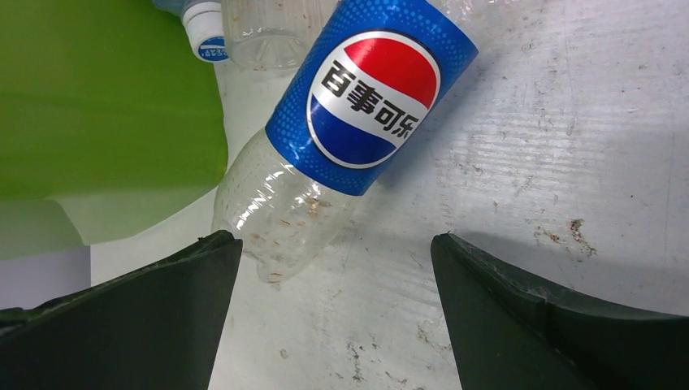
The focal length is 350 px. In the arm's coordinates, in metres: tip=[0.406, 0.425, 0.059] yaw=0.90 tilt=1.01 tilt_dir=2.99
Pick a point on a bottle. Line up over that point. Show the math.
Bottle: at (393, 52)
Spot straight below the gripper: (388, 226)
Gap right in the image ≈ 0.033 m
Gap up in the image ≈ 0.067 m
Image right, in the arm's axes = (cos(yaw), sin(yaw)) = (cos(0.90), sin(0.90)) = (0.622, 0.783)
Image up, in the arm's axes = (-sin(yaw), cos(yaw)) = (-0.783, 0.622)
Move = gap right × image right + gap up × image up = 0.033 × (0.622, 0.783) + 0.067 × (-0.783, 0.622) = (-0.032, 0.068) m
Goal = tip + move = (0.406, 0.425) + (-0.032, 0.068) = (0.374, 0.493) m
Distance to move = √((-0.032)² + 0.068²) = 0.075 m
Lined up to begin with (within 0.02 m)? 0.075 ≥ 0.02, so no
